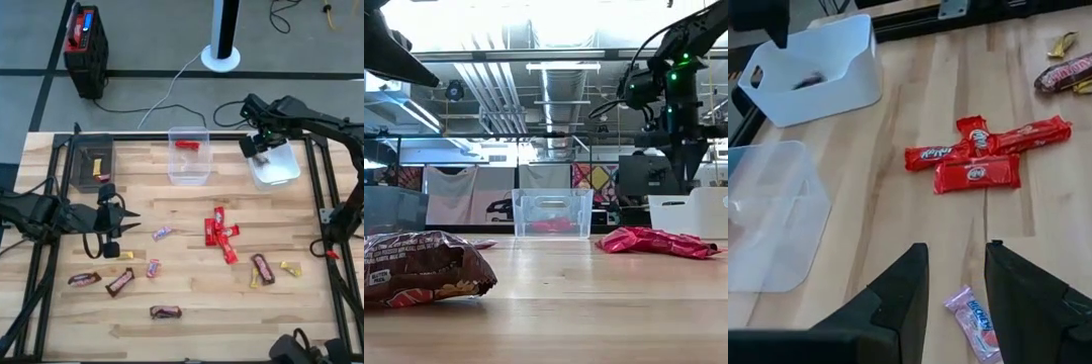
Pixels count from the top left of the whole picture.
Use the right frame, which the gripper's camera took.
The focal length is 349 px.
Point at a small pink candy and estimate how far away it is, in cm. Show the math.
Location: (975, 324)
Edge pixels: (956, 294), (997, 361)
Span in pixels = sqrt((997 - 956)^2 + (361 - 294)^2) = 79 px
True span: about 5.9 cm
Distance = focal length * true span / span in pixels = 349 * 5.9 / 79 = 26.1 cm
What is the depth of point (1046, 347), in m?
0.06
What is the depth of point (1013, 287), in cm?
7.9
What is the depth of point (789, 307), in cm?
32.9
